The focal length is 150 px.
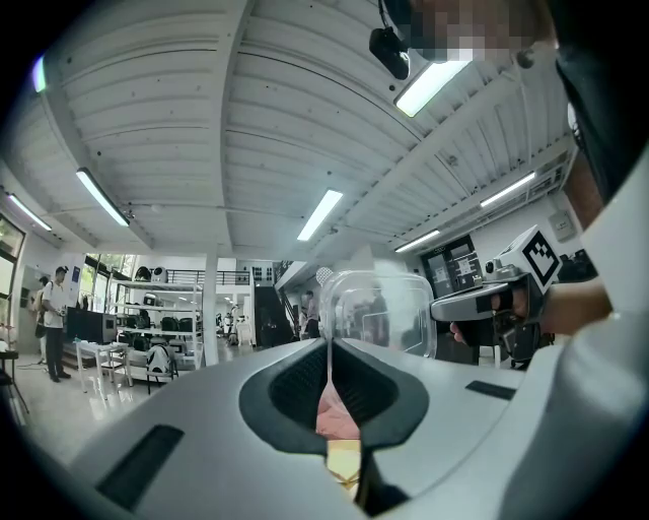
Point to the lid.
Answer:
(379, 310)

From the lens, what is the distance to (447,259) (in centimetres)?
408.6

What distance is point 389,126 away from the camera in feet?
3.986

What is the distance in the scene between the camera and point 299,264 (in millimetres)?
4428

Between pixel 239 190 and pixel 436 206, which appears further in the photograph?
pixel 436 206

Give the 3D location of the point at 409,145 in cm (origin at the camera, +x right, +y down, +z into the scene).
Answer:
(96.4, -137.0, 142.9)

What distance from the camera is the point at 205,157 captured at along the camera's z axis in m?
1.233

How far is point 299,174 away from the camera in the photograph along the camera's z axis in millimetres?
1755

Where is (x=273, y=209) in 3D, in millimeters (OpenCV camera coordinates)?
(-885, -848, 2351)

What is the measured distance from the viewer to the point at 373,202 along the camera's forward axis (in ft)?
7.251

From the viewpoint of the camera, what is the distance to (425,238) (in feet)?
9.857

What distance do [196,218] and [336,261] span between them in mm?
3509

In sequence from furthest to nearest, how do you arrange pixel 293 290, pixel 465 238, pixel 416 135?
pixel 293 290
pixel 465 238
pixel 416 135

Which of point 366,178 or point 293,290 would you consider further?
point 293,290

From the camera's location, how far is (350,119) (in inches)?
45.28

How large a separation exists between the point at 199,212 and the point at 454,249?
20.661 feet

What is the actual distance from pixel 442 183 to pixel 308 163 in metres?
2.151

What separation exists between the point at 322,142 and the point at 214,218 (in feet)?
7.008
